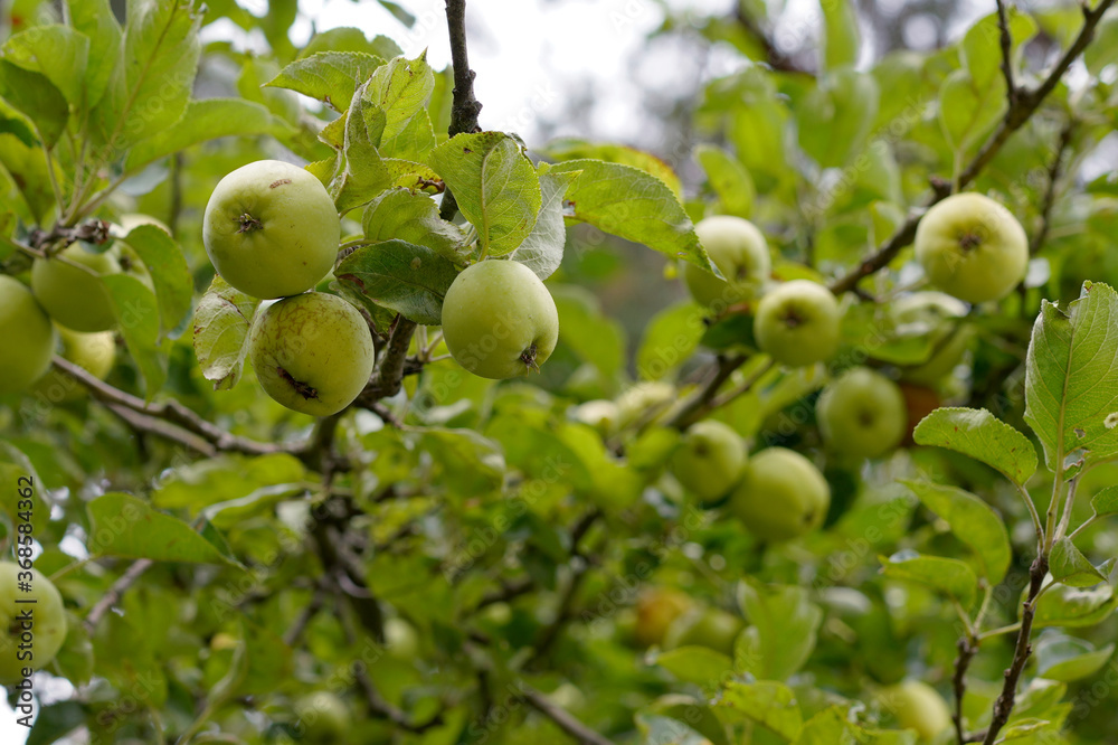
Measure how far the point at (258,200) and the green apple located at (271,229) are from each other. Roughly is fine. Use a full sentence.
From the point at (258,200) to the green apple located at (271,229) it is 15 millimeters.
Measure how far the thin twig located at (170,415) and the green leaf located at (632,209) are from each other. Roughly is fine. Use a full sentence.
From the thin twig located at (170,415) to the green leaf located at (632,209) it is 325 millimeters.
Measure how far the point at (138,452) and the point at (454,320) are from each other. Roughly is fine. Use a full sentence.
From the point at (138,452) to the point at (454,320) it is 559 millimeters.
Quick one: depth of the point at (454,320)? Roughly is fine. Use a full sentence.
Seen from the camera, the point at (454,320) lies at a depth of 480 millimeters.
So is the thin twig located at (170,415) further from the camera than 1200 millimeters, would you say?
Nope.
